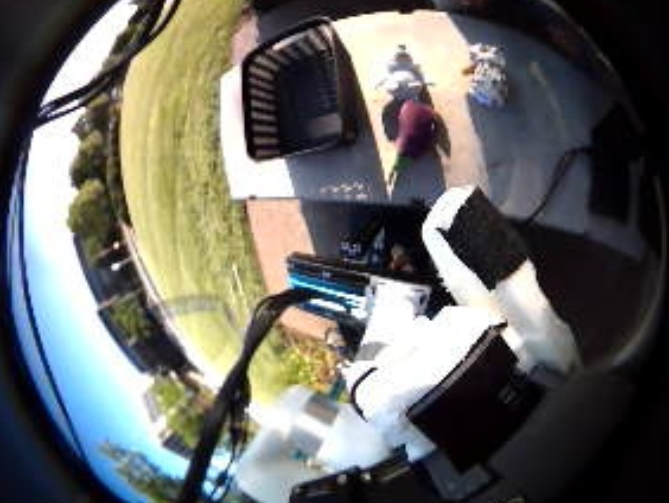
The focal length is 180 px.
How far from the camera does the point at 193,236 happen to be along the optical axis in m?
2.276

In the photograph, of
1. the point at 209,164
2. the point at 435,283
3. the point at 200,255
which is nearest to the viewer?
the point at 435,283

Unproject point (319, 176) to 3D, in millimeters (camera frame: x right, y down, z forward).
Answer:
(-49, -236, 543)

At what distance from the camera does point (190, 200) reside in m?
1.933

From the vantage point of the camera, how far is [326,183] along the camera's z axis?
54.4cm

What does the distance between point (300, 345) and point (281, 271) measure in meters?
1.075

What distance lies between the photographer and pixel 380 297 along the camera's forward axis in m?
0.387

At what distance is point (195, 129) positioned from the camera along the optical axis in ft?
4.507

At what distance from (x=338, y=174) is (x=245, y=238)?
4.867 ft

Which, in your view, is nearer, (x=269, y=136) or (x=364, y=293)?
(x=364, y=293)

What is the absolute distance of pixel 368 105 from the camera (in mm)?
385

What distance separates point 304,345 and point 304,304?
1851 millimetres

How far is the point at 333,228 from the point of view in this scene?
1.226 m

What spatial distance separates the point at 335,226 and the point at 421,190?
0.797 m

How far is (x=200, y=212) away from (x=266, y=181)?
75.91 inches

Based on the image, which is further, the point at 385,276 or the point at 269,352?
the point at 269,352

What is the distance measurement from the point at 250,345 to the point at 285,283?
155.0 cm

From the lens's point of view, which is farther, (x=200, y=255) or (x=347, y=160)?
(x=200, y=255)

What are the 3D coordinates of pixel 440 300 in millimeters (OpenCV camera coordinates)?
(223, 104, 342)

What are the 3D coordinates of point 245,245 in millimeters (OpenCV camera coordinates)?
(-905, -57, 1724)

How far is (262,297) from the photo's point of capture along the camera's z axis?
1986 millimetres

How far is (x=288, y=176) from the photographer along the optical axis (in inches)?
23.12

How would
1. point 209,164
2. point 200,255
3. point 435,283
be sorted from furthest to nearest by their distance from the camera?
point 200,255 > point 209,164 > point 435,283
